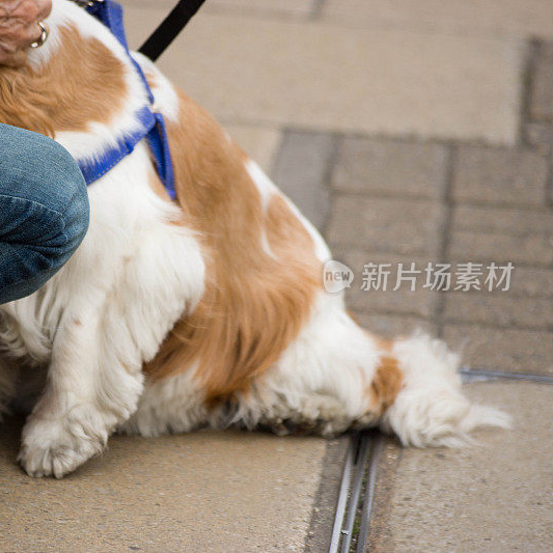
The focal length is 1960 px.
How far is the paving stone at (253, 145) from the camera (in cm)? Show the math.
Edge pixels: (225, 125), (271, 167)
Actual span ≈ 29.0 cm
Span in the image = √((271 - 225)² + (167 - 125)²) = 62 px
Depth = focal length · actual span / span in the image = 1960 · 29.0 / 62 = 916.8 cm
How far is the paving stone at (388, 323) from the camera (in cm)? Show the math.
Edge pixels: (356, 322), (436, 328)
Actual span ≈ 26.5 cm
Span in the image = √((436 - 356)² + (328 - 322)²) = 80 px
Depth = focal length · actual span / span in the image = 1960 · 26.5 / 80 = 649.2 cm
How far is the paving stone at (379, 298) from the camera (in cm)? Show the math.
Edge pixels: (345, 291), (439, 298)
Actual span ≈ 33.2 cm
Span in the image = √((439 - 345)² + (298 - 291)²) = 94 px
Depth = focal length · actual span / span in the image = 1960 · 33.2 / 94 = 692.3 cm
